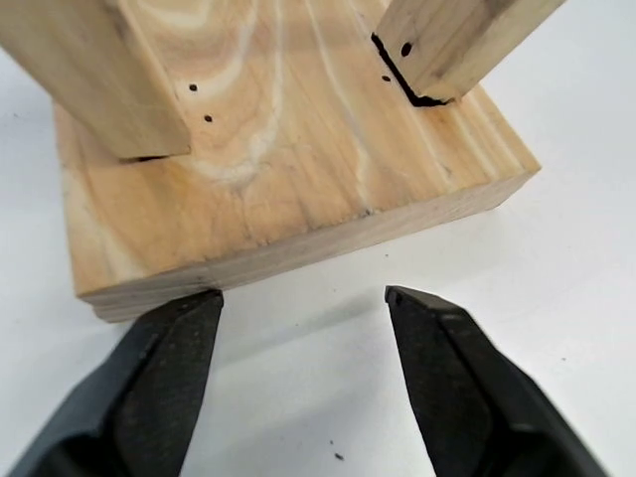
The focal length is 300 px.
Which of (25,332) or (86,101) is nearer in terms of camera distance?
(86,101)

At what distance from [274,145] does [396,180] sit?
42 millimetres

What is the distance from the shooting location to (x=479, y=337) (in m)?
0.065

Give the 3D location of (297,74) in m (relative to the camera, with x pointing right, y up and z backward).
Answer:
(-0.005, 0.070, -0.110)

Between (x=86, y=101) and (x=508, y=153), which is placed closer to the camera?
(x=86, y=101)

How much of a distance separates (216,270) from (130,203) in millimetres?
29

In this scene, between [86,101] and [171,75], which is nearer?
[86,101]

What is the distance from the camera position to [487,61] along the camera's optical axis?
103 mm

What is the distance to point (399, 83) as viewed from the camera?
0.390 ft

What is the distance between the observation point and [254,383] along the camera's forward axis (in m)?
0.100

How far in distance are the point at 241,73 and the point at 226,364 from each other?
0.100 meters

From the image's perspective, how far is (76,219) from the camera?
78 millimetres

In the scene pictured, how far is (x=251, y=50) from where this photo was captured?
11.0 centimetres

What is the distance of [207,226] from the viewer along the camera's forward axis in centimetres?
8.3

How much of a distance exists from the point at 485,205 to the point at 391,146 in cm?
5.6

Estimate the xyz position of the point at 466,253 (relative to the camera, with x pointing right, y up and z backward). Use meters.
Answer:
(0.067, 0.005, -0.131)

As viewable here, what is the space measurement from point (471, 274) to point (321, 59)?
4.14 inches

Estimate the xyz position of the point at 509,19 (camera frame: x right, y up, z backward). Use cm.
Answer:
(5.7, 7.1, -8.6)

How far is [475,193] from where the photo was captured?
11.5 cm

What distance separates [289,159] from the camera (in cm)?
9.5

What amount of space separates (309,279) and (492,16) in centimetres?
9.7
